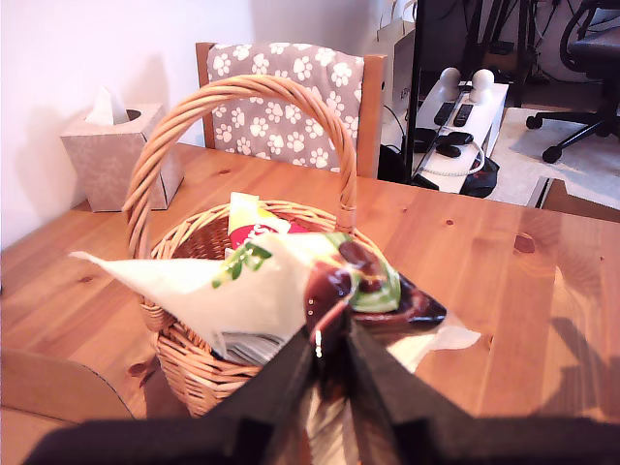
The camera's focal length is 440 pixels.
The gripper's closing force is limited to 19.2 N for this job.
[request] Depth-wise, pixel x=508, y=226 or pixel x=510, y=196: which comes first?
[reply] Pixel x=508, y=226.
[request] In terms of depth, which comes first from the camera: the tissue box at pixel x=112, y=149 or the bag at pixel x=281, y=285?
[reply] The bag is closer.
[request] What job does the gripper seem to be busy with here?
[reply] Moving a package at the basket
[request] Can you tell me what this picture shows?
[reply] A dark gripper holds a shiny, colourful package over a wicker basket on a wooden table, with a paw-print cloth draped over a chair behind it.
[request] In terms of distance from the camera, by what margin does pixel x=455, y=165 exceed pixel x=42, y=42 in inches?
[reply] 30.2 inches, approximately.
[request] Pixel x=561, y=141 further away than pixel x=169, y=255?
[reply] Yes
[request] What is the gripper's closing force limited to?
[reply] The closing force is limited to 19.2 N.
